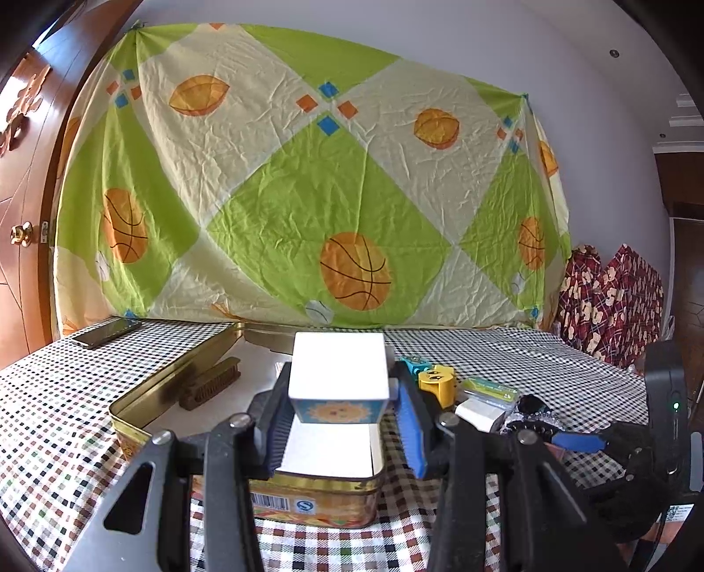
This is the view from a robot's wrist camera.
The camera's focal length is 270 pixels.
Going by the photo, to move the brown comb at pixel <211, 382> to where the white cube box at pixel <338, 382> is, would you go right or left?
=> right
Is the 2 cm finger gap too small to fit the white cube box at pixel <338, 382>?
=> Yes.
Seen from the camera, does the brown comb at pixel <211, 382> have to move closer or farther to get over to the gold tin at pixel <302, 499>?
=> closer
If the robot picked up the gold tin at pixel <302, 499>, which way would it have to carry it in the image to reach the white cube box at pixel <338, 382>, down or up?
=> up
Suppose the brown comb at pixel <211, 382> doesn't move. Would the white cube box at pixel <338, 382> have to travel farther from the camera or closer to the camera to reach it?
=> farther
